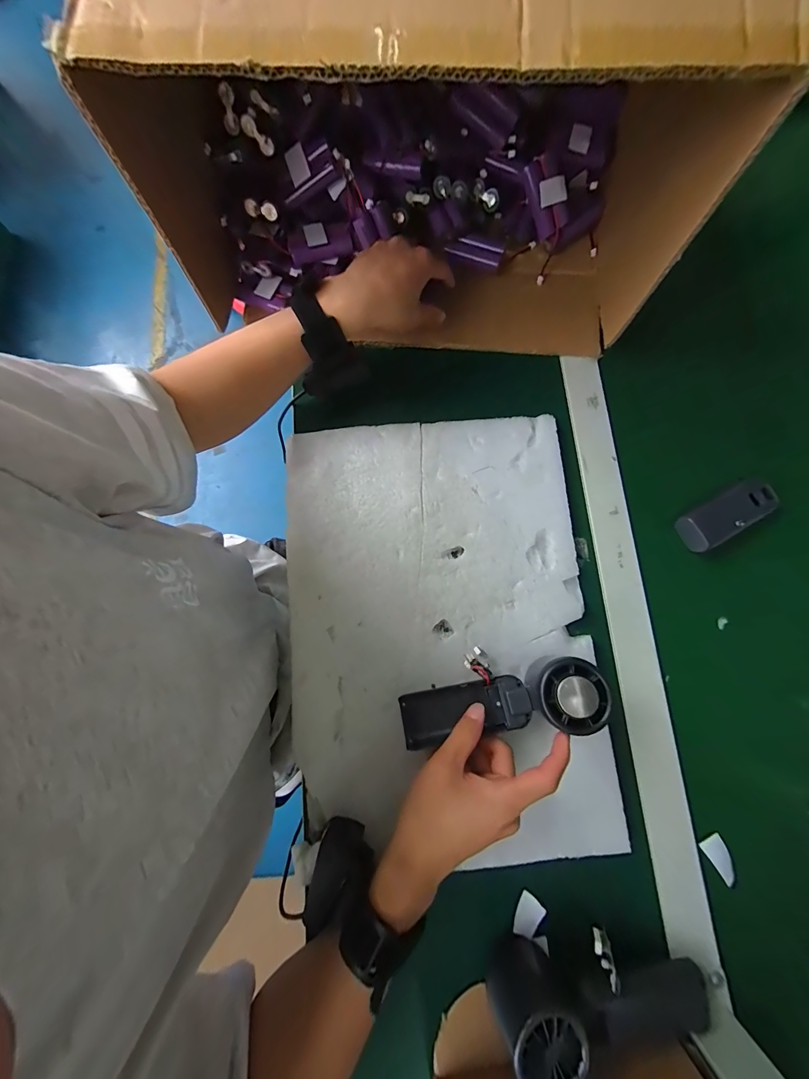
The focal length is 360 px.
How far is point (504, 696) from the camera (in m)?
0.279
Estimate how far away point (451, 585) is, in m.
0.317
